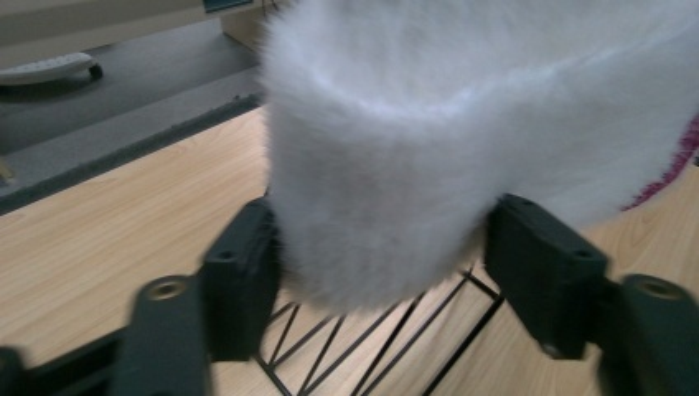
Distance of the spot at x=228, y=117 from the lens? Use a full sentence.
In camera coordinates, the spot at x=228, y=117 has a depth of 1.433 m.
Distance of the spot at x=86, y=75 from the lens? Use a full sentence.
In camera coordinates, the spot at x=86, y=75 has a depth of 1.557 m.
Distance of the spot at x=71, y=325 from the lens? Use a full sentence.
In camera coordinates, the spot at x=71, y=325 has a depth of 0.282 m.
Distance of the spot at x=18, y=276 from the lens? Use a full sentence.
In camera coordinates, the spot at x=18, y=276 has a depth of 0.306 m.
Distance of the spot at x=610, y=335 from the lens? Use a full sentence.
In camera coordinates, the spot at x=610, y=335 has a depth of 0.064 m.
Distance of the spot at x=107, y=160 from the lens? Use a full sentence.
In camera coordinates, the spot at x=107, y=160 has a depth of 1.221 m.
